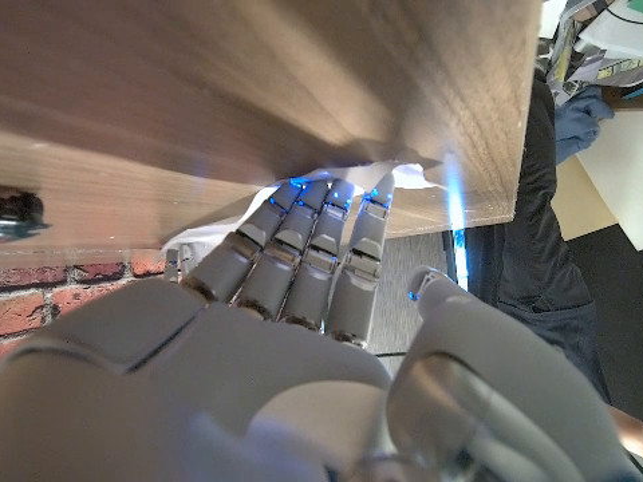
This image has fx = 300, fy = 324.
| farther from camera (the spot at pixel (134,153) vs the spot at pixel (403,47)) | spot at pixel (134,153) |
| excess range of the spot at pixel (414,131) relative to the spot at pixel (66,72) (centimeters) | 5.4 |
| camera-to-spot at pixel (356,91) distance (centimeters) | 9.1 |
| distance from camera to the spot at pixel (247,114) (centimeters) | 9.6 |
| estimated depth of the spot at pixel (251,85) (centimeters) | 8.2 |
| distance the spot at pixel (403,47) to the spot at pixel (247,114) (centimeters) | 4.9 |
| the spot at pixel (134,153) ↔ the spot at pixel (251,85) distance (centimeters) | 6.2 |
